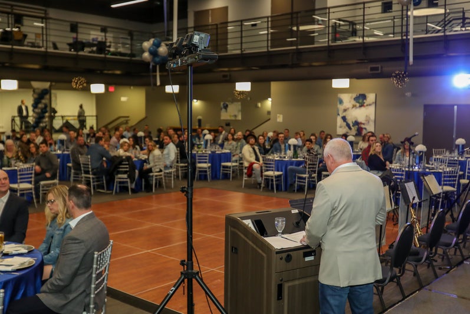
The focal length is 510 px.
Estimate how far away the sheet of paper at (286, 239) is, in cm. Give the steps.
Opposite edges: (264, 239), (305, 232)
Physical span ~ 28.1 cm
Span in pixels = sqrt((305 - 264)**2 + (239 - 232)**2) = 42 px
Distance = focal length * physical span / span in pixels = 510 * 28.1 / 42 = 341.2 cm
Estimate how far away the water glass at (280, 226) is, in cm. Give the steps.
Opposite edges: (280, 217), (280, 236)
Physical span ~ 13.5 cm
Span in pixels = 236 - 217 = 19 px
Distance = focal length * physical span / span in pixels = 510 * 13.5 / 19 = 362.4 cm
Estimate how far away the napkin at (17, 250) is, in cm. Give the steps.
Opposite edges: (3, 251), (28, 250)
Physical span ~ 19.0 cm
Span in pixels = sqrt((28 - 3)**2 + (251 - 250)**2) = 25 px
Distance = focal length * physical span / span in pixels = 510 * 19.0 / 25 = 387.6 cm
